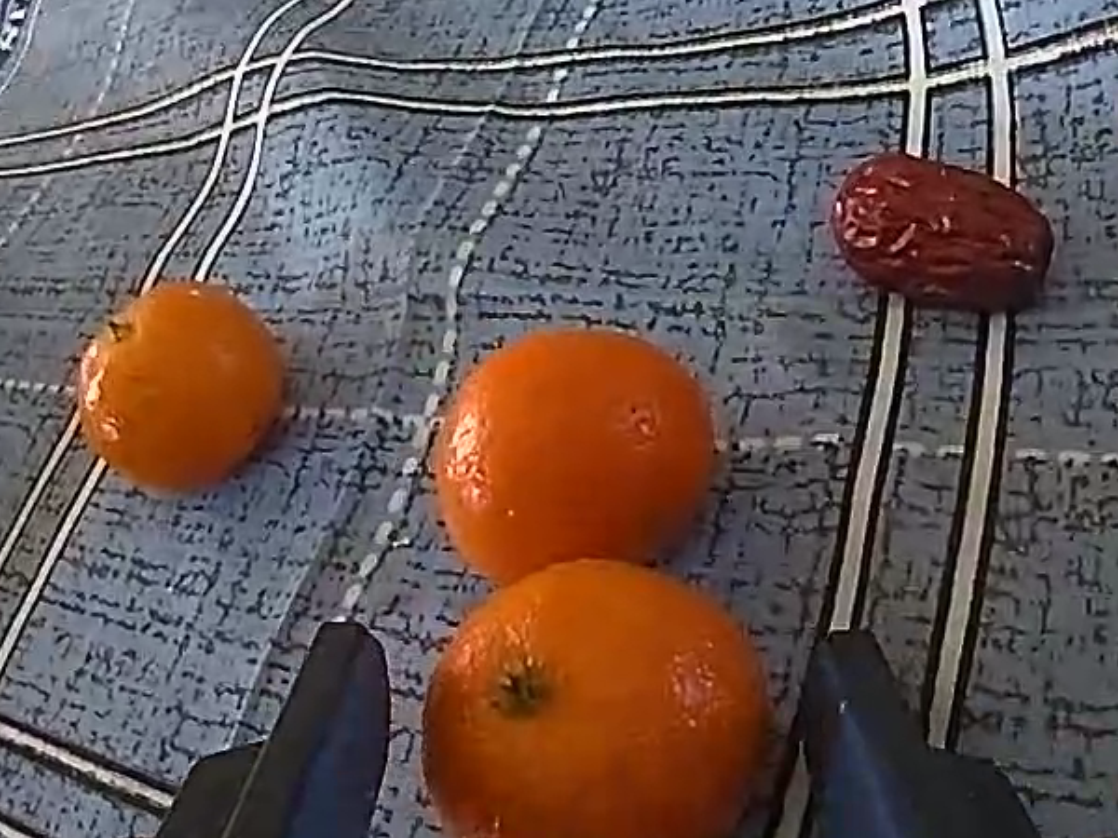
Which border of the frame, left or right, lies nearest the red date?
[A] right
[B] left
[A]
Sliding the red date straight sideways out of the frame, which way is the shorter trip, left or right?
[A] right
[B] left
[A]
